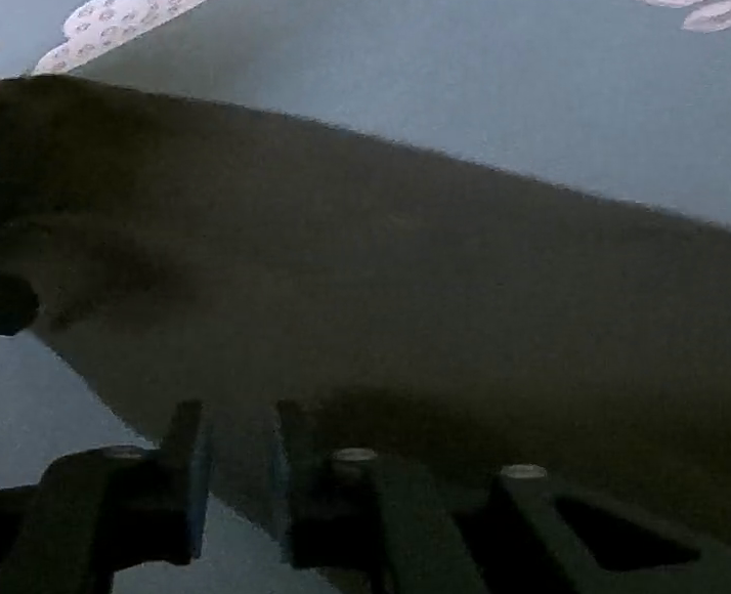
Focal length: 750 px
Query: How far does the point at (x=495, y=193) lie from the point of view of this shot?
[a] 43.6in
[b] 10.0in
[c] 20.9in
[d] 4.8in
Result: b
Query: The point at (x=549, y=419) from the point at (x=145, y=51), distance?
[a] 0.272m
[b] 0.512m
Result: a
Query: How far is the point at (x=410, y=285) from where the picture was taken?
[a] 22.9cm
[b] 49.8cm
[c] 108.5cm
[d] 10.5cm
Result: a
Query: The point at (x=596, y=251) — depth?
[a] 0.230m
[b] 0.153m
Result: a
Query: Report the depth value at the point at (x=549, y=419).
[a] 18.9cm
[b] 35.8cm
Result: a
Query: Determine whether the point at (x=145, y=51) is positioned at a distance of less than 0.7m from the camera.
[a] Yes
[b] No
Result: a
